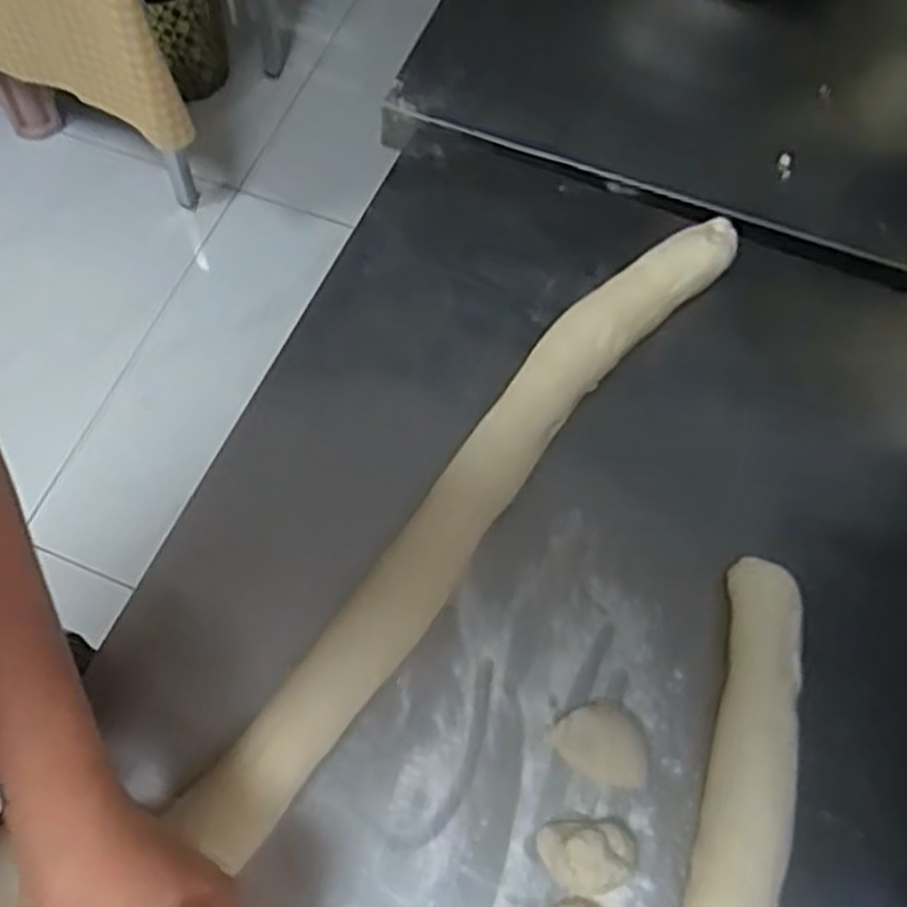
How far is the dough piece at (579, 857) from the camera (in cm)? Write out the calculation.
Endpoints: (536, 853), (636, 853)
Physical span ~ 5.4 cm
Span in the image = 636 - 536 = 100 px
Focal length ~ 870 px
Distance = focal length * physical span / span in the image = 870 * 5.4 / 100 = 47.0 cm
